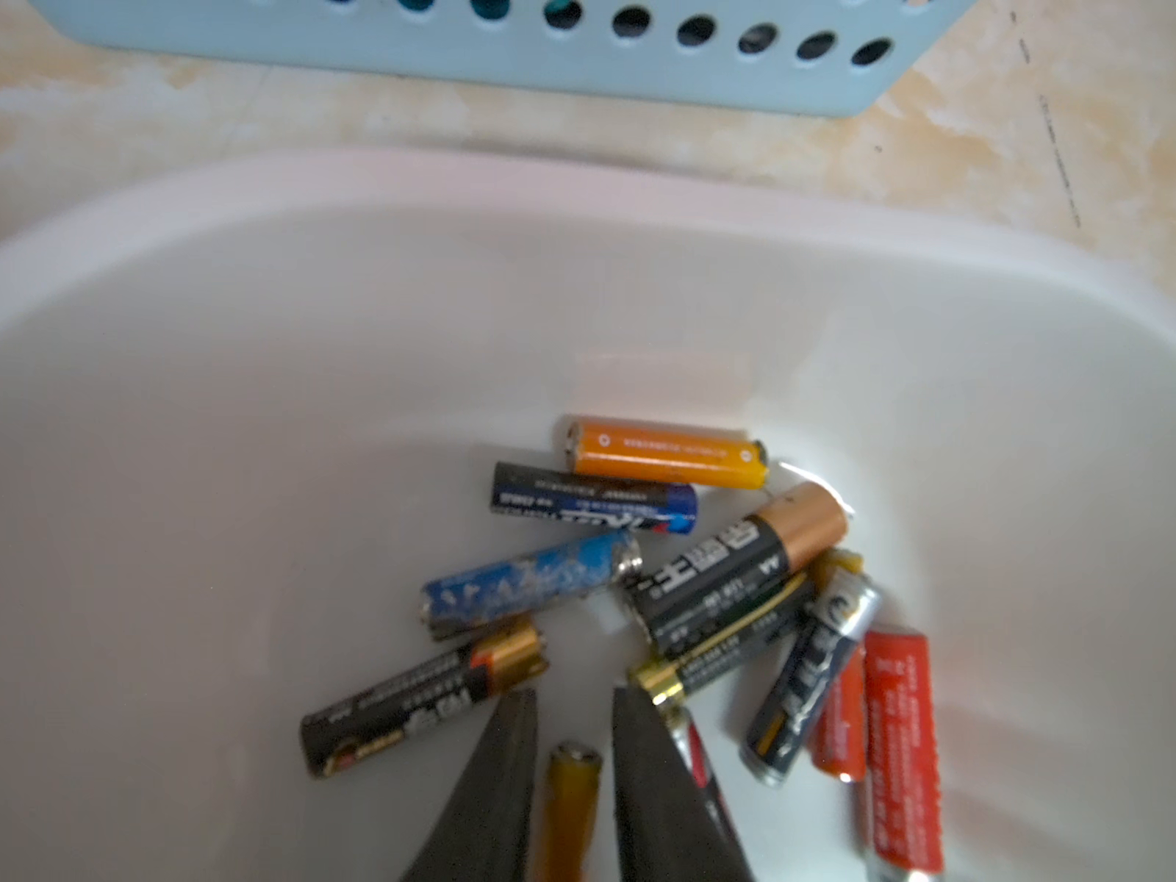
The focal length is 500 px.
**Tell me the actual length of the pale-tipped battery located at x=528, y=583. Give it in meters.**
0.044m

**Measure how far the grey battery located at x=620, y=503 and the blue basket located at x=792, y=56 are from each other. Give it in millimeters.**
104mm

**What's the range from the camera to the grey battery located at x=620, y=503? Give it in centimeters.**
10.3cm

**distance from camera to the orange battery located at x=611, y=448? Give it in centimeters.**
10.3cm

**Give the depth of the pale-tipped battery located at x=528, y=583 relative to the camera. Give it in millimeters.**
98mm

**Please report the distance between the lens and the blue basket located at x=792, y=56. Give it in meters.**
0.115m

